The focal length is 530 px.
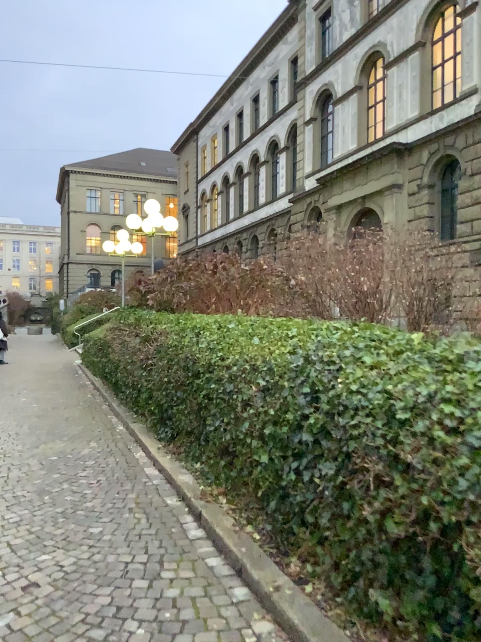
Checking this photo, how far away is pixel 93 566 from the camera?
3051mm

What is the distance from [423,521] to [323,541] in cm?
78

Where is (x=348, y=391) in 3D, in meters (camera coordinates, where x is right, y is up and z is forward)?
(0.57, -0.40, 2.77)

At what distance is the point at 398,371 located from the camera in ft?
8.76

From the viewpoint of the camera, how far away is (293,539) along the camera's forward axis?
3051 millimetres

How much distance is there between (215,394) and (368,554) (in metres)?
2.22

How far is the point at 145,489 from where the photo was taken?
14.3 ft

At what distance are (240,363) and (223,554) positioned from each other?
4.66ft

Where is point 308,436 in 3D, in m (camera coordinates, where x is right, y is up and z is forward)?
(0.39, -0.69, 2.99)

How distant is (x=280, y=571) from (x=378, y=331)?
1.54 m

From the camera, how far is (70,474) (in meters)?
4.74

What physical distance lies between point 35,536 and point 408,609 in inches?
96.2

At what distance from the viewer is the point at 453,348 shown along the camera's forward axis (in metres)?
2.68

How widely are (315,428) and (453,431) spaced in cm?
94

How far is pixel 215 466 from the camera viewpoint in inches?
165

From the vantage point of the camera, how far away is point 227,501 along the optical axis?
378 cm

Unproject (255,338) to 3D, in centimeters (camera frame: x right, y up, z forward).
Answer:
(13, -20, 435)

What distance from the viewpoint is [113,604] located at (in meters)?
2.66
